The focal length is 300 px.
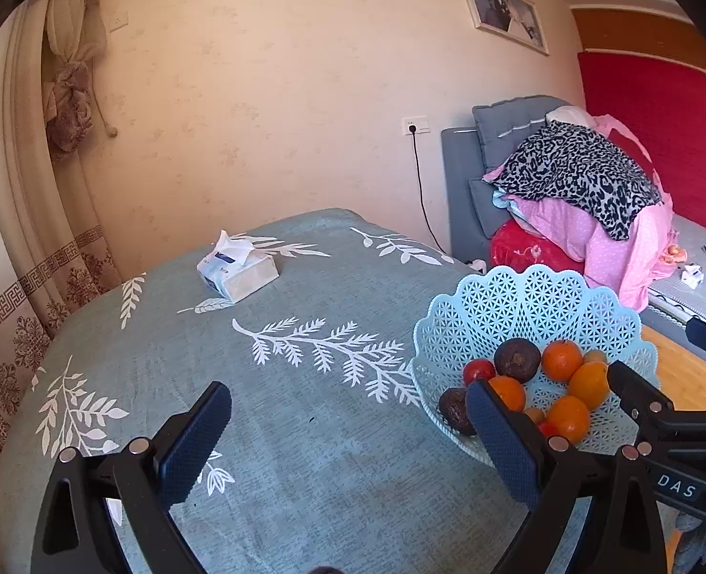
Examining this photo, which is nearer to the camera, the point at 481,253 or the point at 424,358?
the point at 424,358

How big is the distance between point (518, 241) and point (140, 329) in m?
1.496

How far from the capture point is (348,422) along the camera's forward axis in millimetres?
229

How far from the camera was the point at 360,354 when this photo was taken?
0.299 meters

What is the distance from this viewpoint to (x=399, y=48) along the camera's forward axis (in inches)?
45.10

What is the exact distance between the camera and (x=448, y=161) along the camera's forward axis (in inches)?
58.16

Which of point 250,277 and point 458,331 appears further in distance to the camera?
point 250,277

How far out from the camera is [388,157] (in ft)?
4.485

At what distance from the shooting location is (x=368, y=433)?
0.216 metres

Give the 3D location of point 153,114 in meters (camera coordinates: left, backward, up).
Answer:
(0.785, -0.822, 0.698)

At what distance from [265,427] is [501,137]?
5.470 feet

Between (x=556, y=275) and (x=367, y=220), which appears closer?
(x=556, y=275)

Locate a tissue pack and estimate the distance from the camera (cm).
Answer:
(239, 270), 41.4 cm

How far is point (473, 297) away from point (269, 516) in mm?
266

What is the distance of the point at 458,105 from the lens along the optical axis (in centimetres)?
140.9

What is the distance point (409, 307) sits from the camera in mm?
348

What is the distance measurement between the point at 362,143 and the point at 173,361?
1261 mm

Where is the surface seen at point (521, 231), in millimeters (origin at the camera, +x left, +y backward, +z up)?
(-837, -1275, 282)
